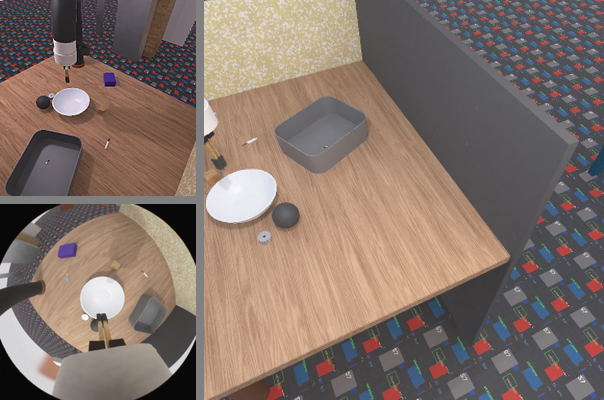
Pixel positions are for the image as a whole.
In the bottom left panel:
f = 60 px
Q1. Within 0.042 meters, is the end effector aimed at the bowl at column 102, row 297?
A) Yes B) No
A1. A)

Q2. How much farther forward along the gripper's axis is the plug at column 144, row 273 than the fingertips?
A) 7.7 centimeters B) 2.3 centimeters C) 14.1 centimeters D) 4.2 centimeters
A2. C)

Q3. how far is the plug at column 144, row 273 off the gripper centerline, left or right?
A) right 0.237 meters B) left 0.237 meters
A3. A)

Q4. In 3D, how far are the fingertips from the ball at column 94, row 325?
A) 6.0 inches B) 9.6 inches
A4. A)

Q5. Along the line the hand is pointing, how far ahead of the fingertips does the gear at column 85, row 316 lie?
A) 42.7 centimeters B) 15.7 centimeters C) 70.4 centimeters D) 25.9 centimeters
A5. B)

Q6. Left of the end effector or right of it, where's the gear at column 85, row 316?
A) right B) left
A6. B)

